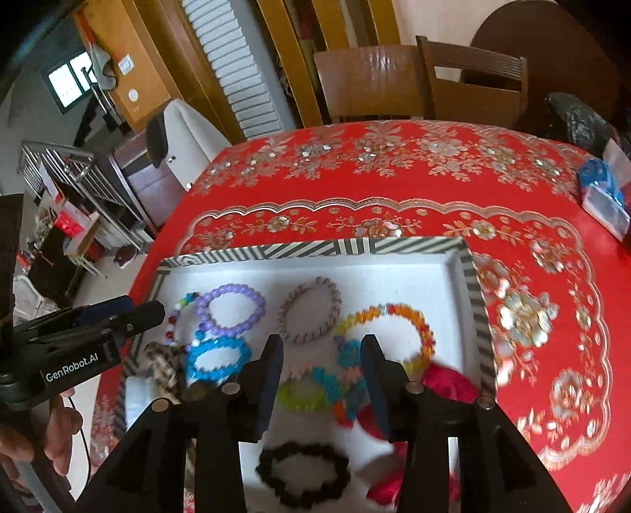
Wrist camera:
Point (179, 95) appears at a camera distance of 63 cm.
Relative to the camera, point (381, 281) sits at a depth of 21 cm.
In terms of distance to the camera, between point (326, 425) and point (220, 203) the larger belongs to point (220, 203).
